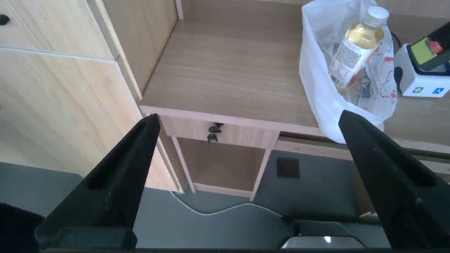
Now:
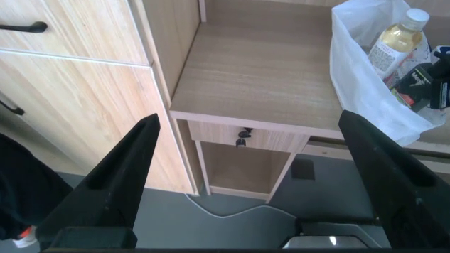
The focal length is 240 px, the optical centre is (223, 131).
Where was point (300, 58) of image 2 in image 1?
[273, 55]
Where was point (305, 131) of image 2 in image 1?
[274, 127]
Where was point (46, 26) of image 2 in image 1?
[8, 19]
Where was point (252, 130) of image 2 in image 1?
[222, 125]
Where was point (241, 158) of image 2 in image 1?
[223, 155]
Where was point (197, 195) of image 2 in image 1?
[181, 192]
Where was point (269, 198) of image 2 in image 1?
[252, 196]
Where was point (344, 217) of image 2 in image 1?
[327, 214]
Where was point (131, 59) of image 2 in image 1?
[96, 53]
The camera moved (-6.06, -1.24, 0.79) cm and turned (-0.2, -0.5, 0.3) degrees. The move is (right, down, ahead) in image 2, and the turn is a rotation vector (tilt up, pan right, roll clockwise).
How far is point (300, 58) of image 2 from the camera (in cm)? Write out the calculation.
Same point in image 1: (273, 55)
Lens distortion: small
With the camera's turn undone = (273, 55) rotated by (0.2, 0.5, -0.3) degrees = (275, 54)
Shift in x = 275 - 300 = -25 px
Pixels from centre = 275 - 223 = 52 px
Depth = (focal length · move right - pixels from centre · move ahead) / shift = (240 · (-6.06) - 52 · 0.79) / (-25) = (-1454.4 - 41.08) / (-25) = -1495.48 / (-25) = 59.8 cm
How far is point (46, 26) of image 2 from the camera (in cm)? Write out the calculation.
Same point in image 1: (8, 19)
Lens distortion: small
With the camera's turn undone = (8, 19) rotated by (0.2, 0.5, -0.3) degrees = (11, 20)
Shift in x = 11 - 46 = -35 px
Pixels from centre = 11 - 223 = -212 px
Depth = (focal length · move right - pixels from centre · move ahead) / shift = (240 · (-6.06) - (-212) · 0.79) / (-35) = (-1454.4 - (-167.48)) / (-35) = -1286.92 / (-35) = 36.8 cm
